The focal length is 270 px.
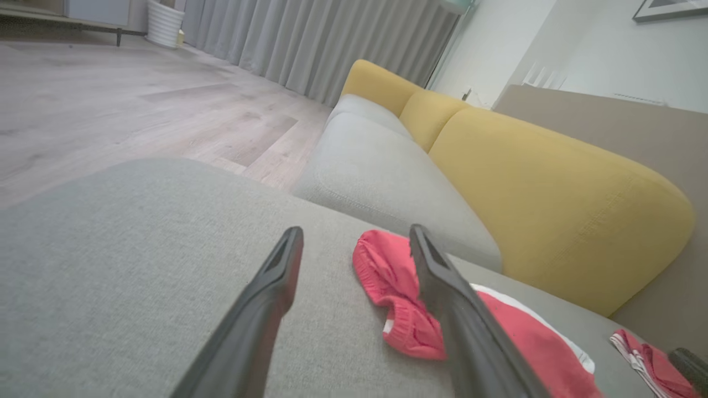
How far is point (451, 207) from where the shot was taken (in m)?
0.76

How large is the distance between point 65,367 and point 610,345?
66.8 centimetres

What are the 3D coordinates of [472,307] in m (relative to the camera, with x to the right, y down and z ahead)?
(0.030, 0.025, 0.069)

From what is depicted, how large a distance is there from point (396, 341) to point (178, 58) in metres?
3.16

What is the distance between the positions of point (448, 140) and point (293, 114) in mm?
1528

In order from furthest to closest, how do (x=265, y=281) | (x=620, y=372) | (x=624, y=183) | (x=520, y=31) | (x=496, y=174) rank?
(x=520, y=31) > (x=496, y=174) > (x=624, y=183) > (x=620, y=372) > (x=265, y=281)

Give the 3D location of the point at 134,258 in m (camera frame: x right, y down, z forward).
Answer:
(-0.185, 0.040, 0.223)

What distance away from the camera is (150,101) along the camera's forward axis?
1.40 metres

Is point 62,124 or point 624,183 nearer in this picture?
point 624,183

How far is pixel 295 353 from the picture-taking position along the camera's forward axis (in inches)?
8.15

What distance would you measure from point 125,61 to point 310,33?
2.07 meters

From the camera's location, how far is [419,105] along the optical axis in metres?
2.15

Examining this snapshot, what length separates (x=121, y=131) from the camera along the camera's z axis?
1055 mm

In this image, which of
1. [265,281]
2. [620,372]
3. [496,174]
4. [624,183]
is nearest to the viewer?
[265,281]

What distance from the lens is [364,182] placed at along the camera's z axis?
2.159 feet

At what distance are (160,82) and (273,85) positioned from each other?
5.314ft

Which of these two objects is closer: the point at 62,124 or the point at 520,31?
the point at 62,124

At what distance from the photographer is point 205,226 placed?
0.29 metres

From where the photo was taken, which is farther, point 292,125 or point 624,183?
point 292,125

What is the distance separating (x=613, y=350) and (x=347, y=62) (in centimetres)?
364.4

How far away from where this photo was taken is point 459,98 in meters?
2.29

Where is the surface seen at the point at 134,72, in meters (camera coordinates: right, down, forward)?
(-1.404, -0.888, 1.663)

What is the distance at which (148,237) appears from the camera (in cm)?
24.7
